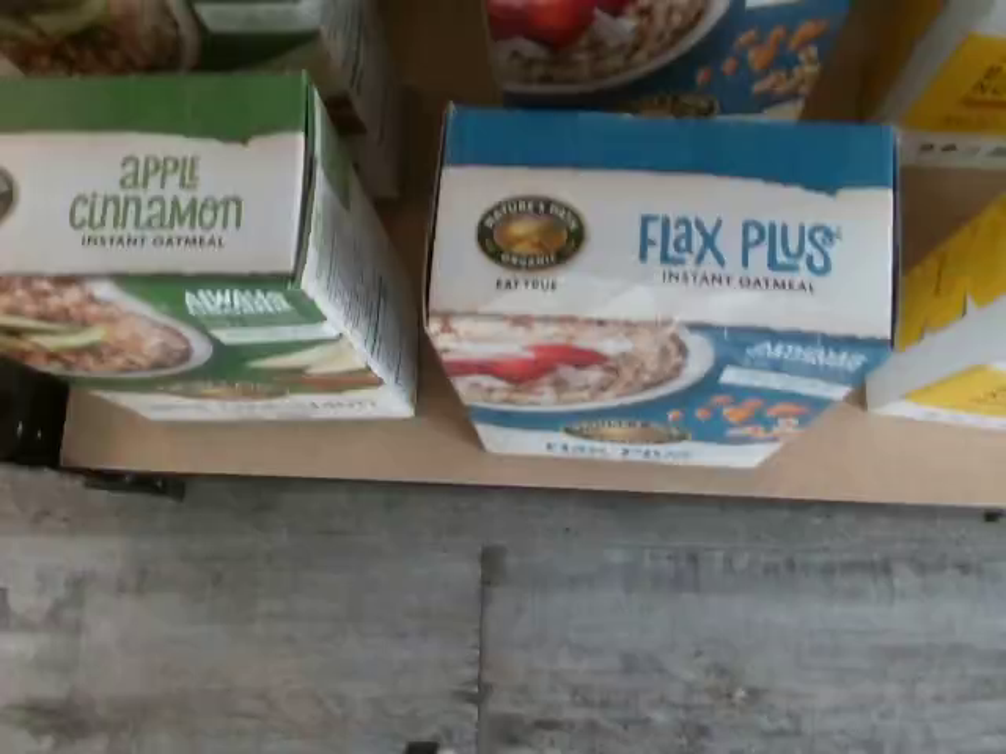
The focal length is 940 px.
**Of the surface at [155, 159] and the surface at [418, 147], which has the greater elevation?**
The surface at [155, 159] is higher.

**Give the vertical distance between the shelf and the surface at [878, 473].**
It's 0.0 cm up.

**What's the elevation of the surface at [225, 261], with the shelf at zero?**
Its height is 20.3 cm.

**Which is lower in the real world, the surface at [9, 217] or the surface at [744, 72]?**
It's the surface at [744, 72].

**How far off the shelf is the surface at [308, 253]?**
It's 19.9 cm up.

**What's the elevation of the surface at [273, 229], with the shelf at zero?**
Its height is 20.3 cm.

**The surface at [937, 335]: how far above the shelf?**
It's 9.0 cm up.

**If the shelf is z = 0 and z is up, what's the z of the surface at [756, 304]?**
It's 20.7 cm up.

